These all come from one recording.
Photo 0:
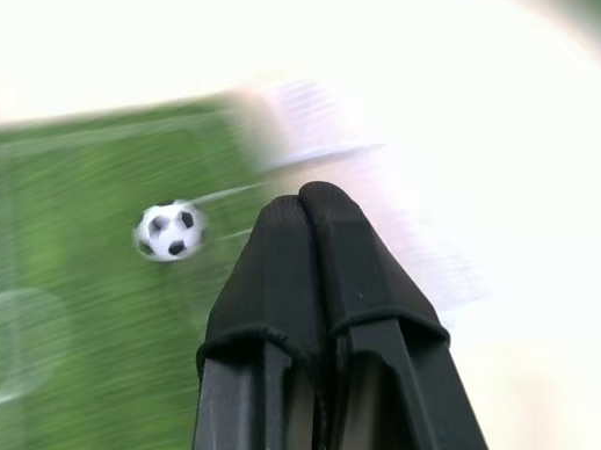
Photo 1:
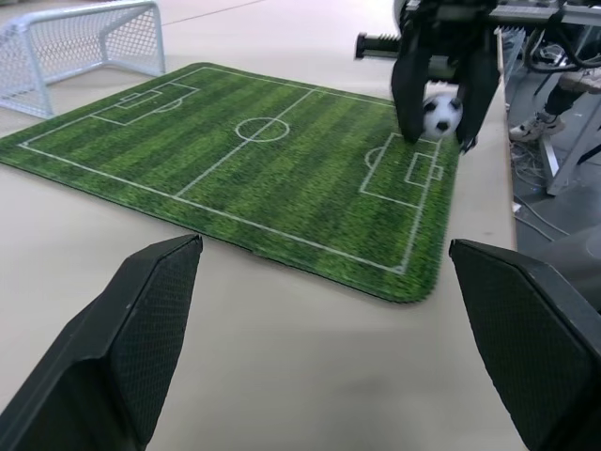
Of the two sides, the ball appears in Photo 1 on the right.
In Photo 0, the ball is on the left.
